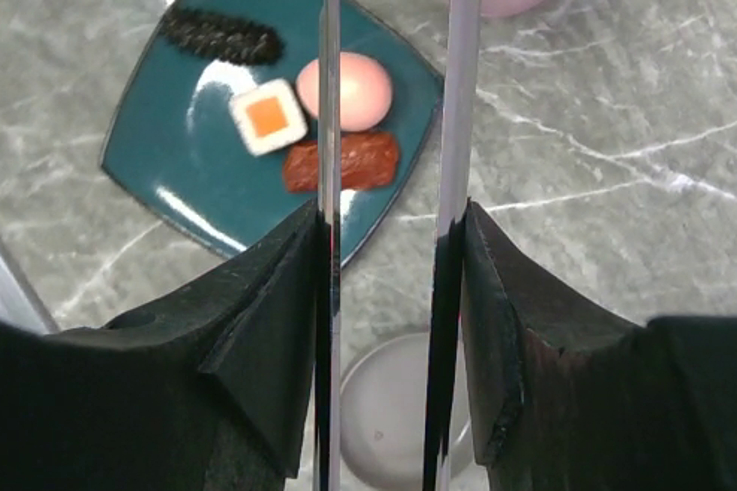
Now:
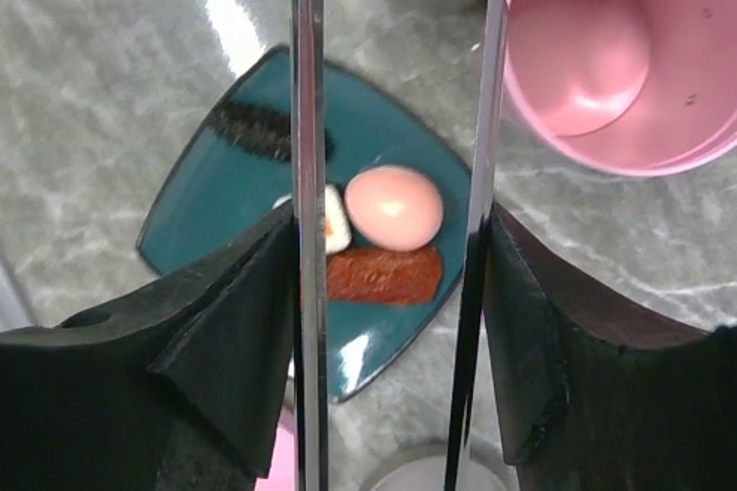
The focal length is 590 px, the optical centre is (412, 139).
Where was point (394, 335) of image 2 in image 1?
[358, 222]
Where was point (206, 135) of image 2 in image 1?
[157, 45]
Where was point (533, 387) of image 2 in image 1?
on the gripper
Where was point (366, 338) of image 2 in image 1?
hidden
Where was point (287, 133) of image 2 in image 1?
[235, 33]
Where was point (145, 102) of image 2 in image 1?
[96, 24]
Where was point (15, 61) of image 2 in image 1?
out of view
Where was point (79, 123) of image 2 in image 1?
[32, 52]
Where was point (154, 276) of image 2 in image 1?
[121, 197]
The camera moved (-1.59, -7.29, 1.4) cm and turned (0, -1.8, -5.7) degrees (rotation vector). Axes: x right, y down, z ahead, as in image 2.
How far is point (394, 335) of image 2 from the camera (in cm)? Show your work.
In image 1: (358, 222)
Lens distortion: small
With the camera's turn undone = (358, 222) rotated by (0, 1.8, 5.7) degrees = (369, 217)
Shift in y = 217 - 335 = -118 px
Pixels from centre = 217 - 139 = 78 px
Depth = (focal length × move down - pixels from centre × move ahead) / shift = (590 × (-7.29) - 78 × 1.4) / (-118) = (-4301.1 - 109.2) / (-118) = -4410.3 / (-118) = 37.4 cm
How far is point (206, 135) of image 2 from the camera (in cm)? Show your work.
In image 1: (157, 45)
Lens distortion: small
With the camera's turn undone = (157, 45) rotated by (0, 1.8, 5.7) degrees = (189, 23)
Shift in y = 23 - 135 = -112 px
Pixels from centre = 23 - 139 = -116 px
Depth = (focal length × move down - pixels from centre × move ahead) / shift = (590 × (-7.29) - (-116) × 1.4) / (-112) = (-4301.1 - (-162.4)) / (-112) = -4138.7 / (-112) = 37.0 cm
